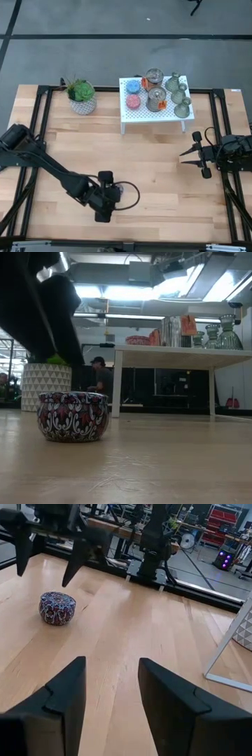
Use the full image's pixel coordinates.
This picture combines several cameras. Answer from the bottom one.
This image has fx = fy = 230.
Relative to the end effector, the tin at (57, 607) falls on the left.
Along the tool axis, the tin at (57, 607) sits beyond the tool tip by 0.26 metres.
